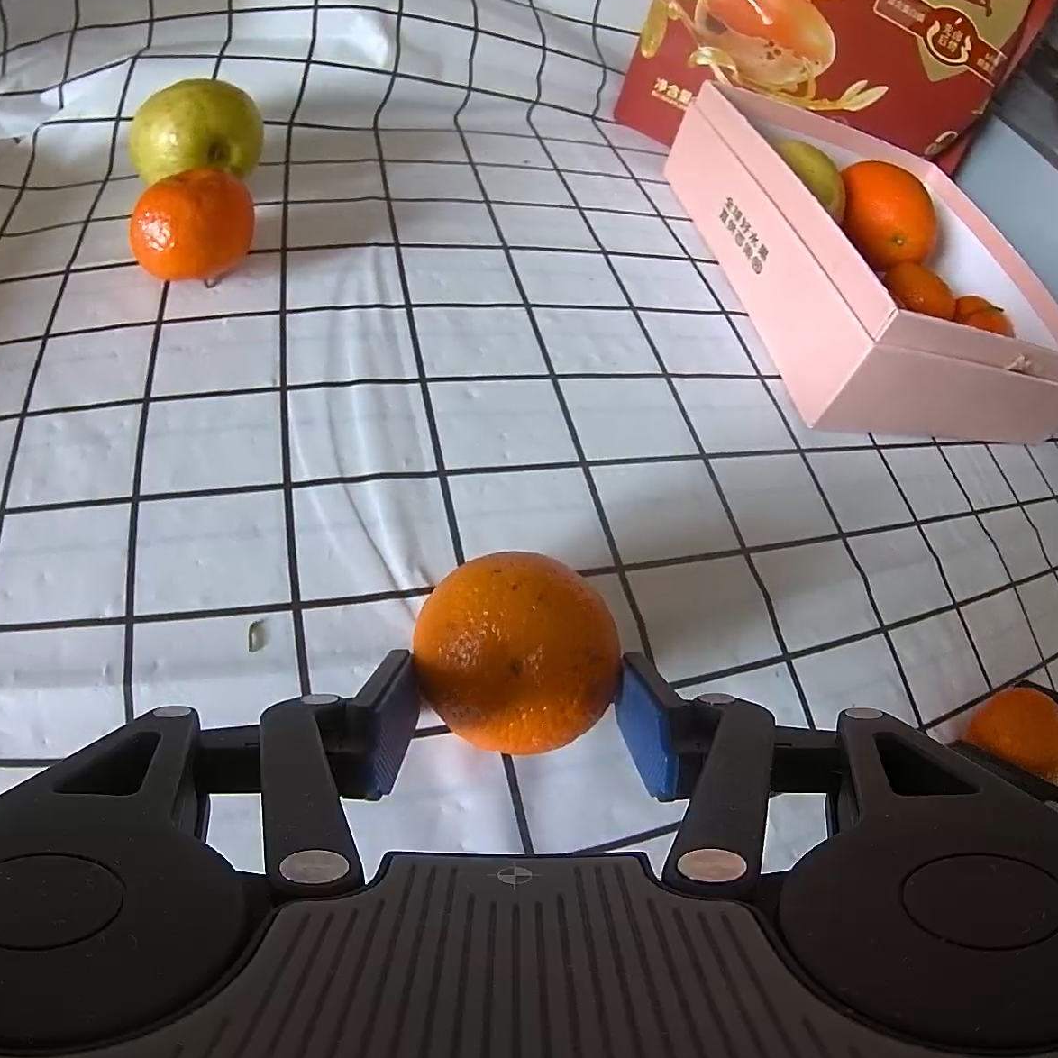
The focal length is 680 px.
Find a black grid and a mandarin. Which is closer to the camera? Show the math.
Black grid: at (61, 472), depth ≈ 17.6 cm
Mandarin: at (517, 643), depth ≈ 12.8 cm
Comparison: 12.8 < 17.6
Closer to the camera: mandarin
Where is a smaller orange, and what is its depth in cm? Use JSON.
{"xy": [192, 224], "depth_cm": 19.9}
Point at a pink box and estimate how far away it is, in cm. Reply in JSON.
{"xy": [858, 362], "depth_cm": 22.3}
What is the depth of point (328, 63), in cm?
28.5
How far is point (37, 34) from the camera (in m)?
0.23
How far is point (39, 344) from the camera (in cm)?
20.0
